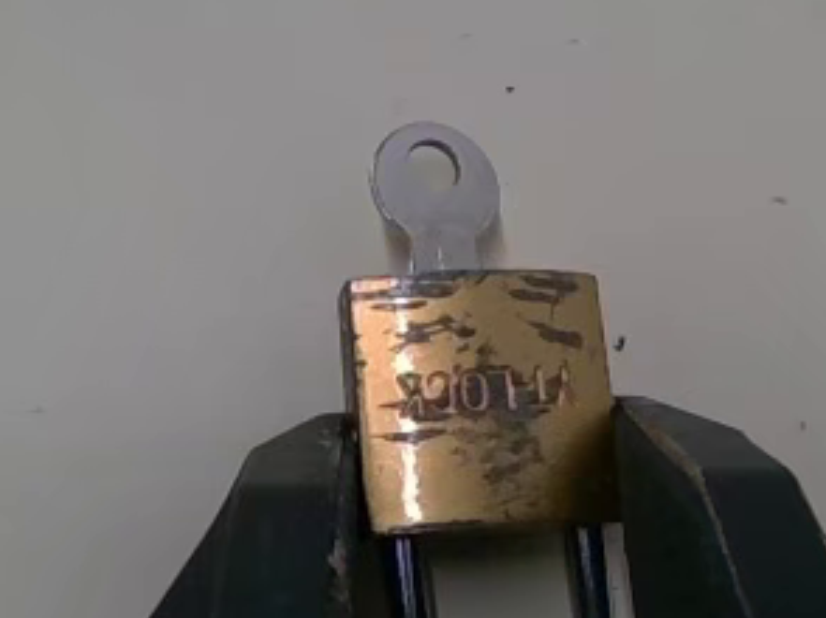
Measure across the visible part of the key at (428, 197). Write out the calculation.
Real span ~ 1.3 cm
Edge pixels: (375, 201), (498, 192)
Apparent span = sqrt((498 - 375)**2 + (201 - 192)**2) = 123 px
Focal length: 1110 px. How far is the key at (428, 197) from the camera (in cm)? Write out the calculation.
Depth = focal length * real span / apparent span = 1110 * 1.3 / 123 = 11.7 cm
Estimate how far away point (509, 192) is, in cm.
11.6
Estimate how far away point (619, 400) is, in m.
0.097
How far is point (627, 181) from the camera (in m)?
0.118
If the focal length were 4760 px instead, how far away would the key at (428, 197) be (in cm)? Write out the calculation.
Depth = focal length * real span / apparent span = 4760 * 1.3 / 123 = 50.3 cm
